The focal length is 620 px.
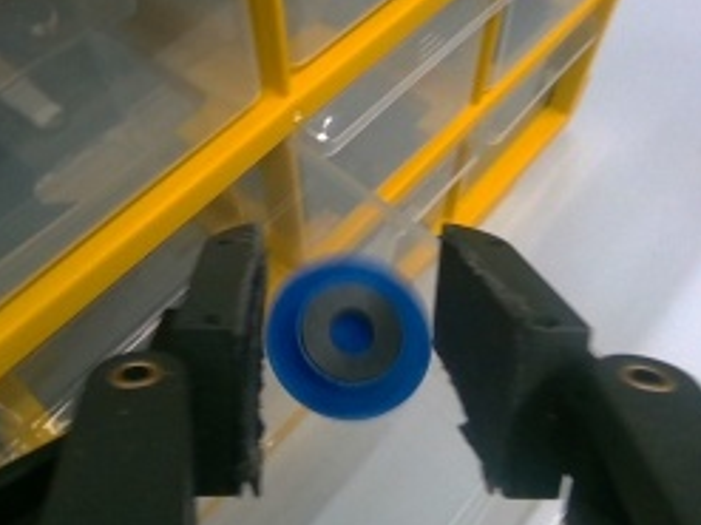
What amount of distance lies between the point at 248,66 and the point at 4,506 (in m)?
0.124

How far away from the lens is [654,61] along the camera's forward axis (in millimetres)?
489

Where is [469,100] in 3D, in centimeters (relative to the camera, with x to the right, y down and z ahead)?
(5.6, -7.8, 29.8)

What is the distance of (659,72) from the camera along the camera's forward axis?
483mm

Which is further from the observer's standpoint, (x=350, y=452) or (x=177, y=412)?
(x=350, y=452)

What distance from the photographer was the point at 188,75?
0.144m

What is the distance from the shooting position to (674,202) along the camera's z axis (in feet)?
1.379

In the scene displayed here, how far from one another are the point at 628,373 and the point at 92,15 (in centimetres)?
10.9

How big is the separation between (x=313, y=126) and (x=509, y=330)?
12.4 centimetres

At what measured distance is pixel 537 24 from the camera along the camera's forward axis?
0.305 meters

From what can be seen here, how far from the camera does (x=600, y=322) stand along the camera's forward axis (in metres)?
0.375

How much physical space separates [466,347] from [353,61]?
4.79 inches

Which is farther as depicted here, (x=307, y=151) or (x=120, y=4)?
(x=307, y=151)

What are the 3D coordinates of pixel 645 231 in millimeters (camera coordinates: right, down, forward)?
(187, -21, 409)

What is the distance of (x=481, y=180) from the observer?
398 mm

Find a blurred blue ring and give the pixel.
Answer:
(350,336)

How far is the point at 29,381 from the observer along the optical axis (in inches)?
6.57

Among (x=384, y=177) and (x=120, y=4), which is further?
(x=384, y=177)
